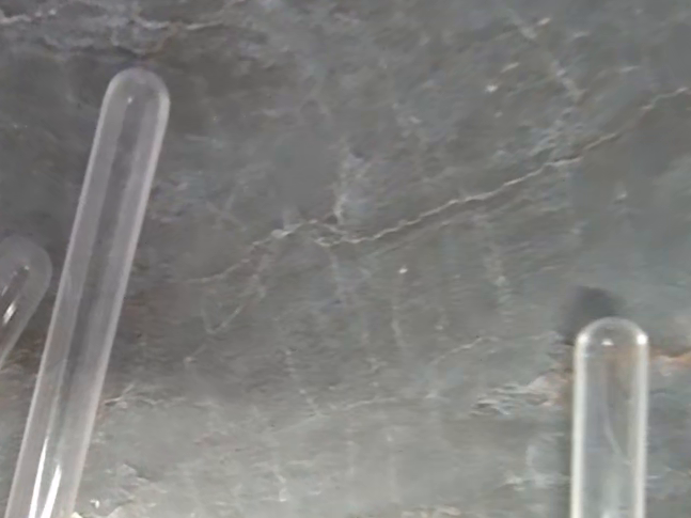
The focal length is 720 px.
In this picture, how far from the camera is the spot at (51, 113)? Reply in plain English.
It's about 0.15 m away.
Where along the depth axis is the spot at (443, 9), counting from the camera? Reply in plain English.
Looks like 0.17 m.
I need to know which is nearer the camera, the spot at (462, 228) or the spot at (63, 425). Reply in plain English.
The spot at (63, 425) is closer.
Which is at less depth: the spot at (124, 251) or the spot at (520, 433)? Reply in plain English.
The spot at (124, 251).
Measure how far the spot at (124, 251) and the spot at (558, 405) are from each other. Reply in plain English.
About 0.11 m, straight-line.
